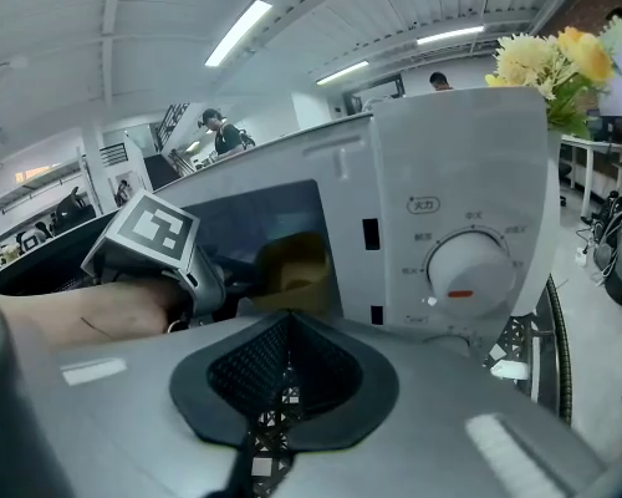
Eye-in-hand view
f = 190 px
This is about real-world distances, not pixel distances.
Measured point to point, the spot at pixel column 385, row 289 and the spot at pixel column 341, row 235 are 0.052 m apart.
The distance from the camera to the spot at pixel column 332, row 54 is 2.587 m.
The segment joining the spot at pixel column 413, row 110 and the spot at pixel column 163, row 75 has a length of 3.776 m.
